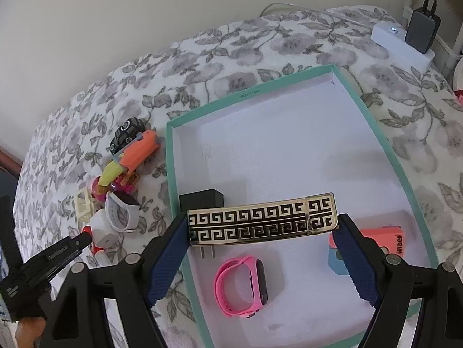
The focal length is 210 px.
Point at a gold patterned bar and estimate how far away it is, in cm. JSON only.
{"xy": [309, 215], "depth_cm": 10.1}
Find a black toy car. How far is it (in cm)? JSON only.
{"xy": [133, 126], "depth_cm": 28.1}
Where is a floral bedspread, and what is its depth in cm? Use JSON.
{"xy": [416, 109], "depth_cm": 22.7}
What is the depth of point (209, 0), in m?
0.353
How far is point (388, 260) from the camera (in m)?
0.067
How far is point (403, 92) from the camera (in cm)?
24.1
